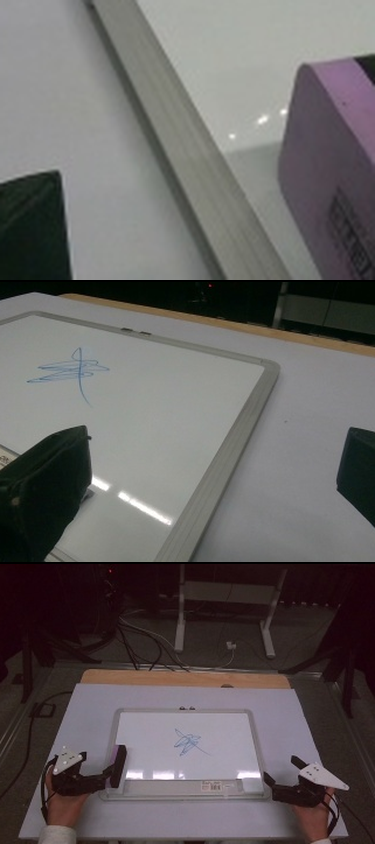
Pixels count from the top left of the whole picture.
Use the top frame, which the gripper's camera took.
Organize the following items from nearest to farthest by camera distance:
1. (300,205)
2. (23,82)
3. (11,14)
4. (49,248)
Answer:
(49,248) → (300,205) → (23,82) → (11,14)

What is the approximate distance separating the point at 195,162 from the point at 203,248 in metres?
0.03

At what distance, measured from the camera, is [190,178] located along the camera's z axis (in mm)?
183

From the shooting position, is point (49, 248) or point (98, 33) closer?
point (49, 248)

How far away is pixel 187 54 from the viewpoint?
9.00 inches

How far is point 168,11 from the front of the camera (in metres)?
0.25

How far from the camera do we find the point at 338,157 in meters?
0.14

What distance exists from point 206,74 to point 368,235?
0.347 ft

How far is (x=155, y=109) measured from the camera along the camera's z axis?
20.5cm

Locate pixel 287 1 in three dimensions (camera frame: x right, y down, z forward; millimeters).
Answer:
(44, -60, 255)

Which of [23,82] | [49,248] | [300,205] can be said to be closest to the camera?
[49,248]

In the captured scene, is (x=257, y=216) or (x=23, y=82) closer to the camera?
(x=257, y=216)

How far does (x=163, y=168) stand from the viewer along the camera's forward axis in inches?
7.61

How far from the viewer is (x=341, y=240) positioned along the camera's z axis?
14.6 cm

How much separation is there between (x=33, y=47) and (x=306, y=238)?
0.13 meters

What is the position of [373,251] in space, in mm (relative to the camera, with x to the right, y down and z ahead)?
(43, 26, 130)

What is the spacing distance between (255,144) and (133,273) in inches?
2.36

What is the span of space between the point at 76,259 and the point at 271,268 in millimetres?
55

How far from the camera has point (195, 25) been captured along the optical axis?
0.24 meters

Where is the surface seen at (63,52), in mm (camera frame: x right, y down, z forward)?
(-46, -33, 234)

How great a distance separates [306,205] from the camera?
0.541ft

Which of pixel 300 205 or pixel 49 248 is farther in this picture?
pixel 300 205
